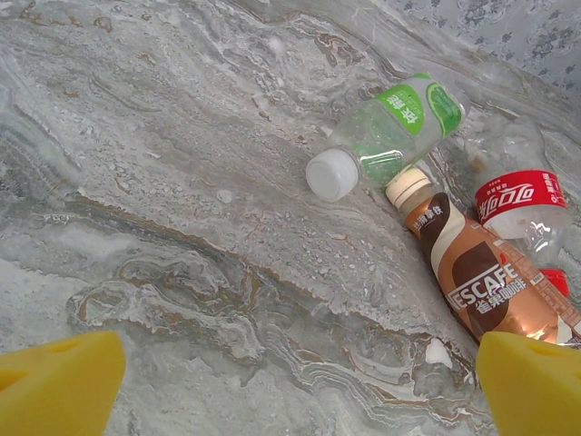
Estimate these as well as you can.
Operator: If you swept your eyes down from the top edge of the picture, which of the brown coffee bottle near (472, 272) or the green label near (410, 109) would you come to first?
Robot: The green label
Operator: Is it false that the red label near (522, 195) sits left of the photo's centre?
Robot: Yes
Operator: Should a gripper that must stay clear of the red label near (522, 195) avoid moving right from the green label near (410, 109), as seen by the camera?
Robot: Yes
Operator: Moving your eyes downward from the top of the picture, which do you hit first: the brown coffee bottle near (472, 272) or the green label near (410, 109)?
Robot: The green label
